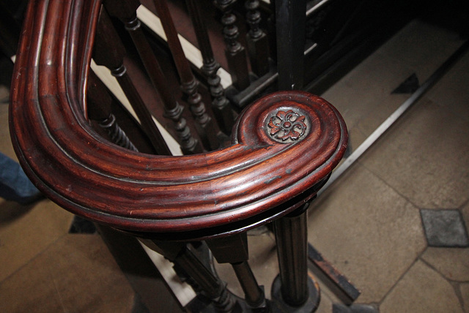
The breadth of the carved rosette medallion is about 5 cm.
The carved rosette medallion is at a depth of 49 cm.
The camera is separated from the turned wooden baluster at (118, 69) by 68 cm.
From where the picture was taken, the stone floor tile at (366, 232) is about 110 cm away.
